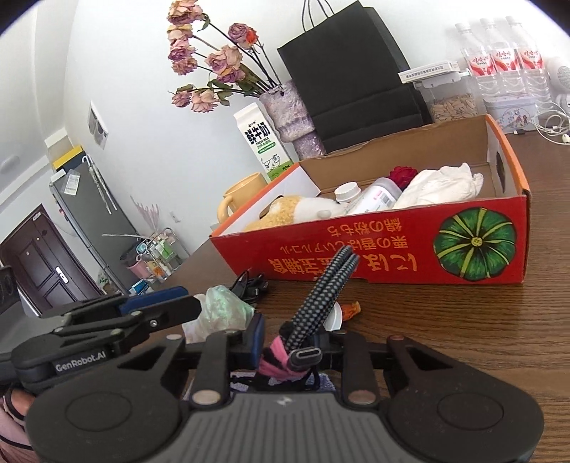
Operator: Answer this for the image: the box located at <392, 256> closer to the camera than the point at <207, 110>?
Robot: Yep.
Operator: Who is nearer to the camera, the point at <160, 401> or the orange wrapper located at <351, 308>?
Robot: The point at <160, 401>.
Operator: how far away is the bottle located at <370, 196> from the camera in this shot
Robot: 219 millimetres.
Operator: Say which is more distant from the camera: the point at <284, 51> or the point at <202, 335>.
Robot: The point at <284, 51>.
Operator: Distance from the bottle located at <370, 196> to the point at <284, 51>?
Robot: 508 millimetres.
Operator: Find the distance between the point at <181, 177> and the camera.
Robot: 1309 millimetres.
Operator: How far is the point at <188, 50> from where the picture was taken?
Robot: 454 millimetres.
